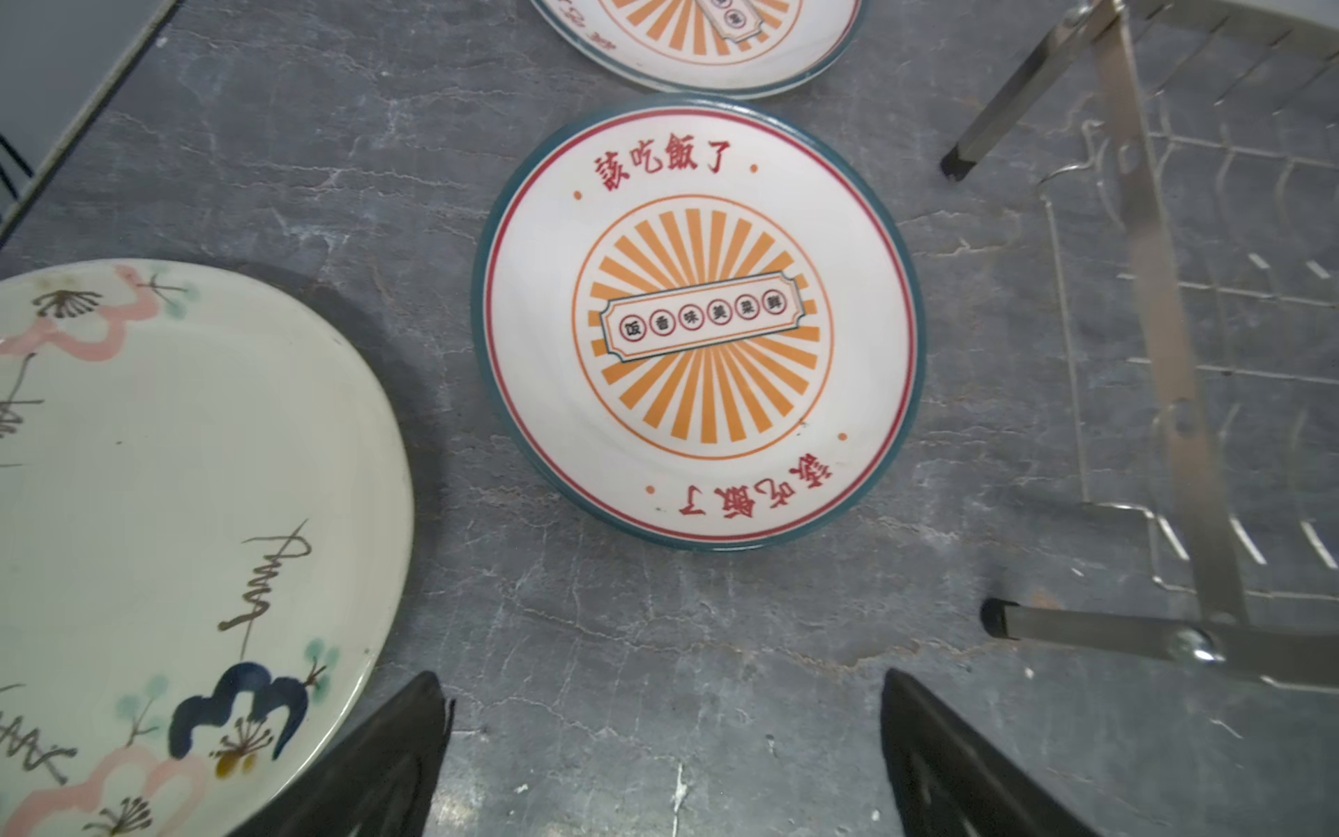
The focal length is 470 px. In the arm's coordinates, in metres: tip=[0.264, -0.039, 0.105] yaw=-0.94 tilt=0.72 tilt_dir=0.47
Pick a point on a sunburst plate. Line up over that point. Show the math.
Sunburst plate: at (696, 326)
Where the gripper would land: (626, 621)
Error right in the image ≈ 0.030 m
Error up in the image ≈ 0.121 m
Image right, in the arm's axes = (cos(yaw), sin(yaw)) = (cos(-0.94), sin(-0.94)) = (0.590, -0.808)
Image up, in the arm's axes = (-sin(yaw), cos(yaw)) = (0.808, 0.590)
Move = error right * image right + error up * image up = 0.030 * (0.590, -0.808) + 0.121 * (0.808, 0.590) = (0.115, 0.047) m
Goal = tip + move = (0.264, -0.039) + (0.115, 0.047) = (0.379, 0.008) m
Distance to move = sqrt(0.115^2 + 0.047^2) = 0.124 m
Lined up already (within 0.02 m)? 0.124 >= 0.02, so no
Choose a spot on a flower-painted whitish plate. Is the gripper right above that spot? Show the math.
Flower-painted whitish plate: at (182, 508)
Where the gripper would land: (626, 621)
Error right in the image ≈ -0.166 m
Error up in the image ≈ 0.042 m
Image right, in the arm's axes = (cos(yaw), sin(yaw)) = (cos(-0.94), sin(-0.94)) = (0.590, -0.808)
Image up, in the arm's axes = (-sin(yaw), cos(yaw)) = (0.808, 0.590)
Move = error right * image right + error up * image up = -0.166 * (0.590, -0.808) + 0.042 * (0.808, 0.590) = (-0.064, 0.159) m
Goal = tip + move = (0.264, -0.039) + (-0.064, 0.159) = (0.200, 0.120) m
Distance to move = sqrt((-0.064)^2 + 0.159^2) = 0.171 m
Lined up (within 0.02 m)? 0.171 >= 0.02, so no
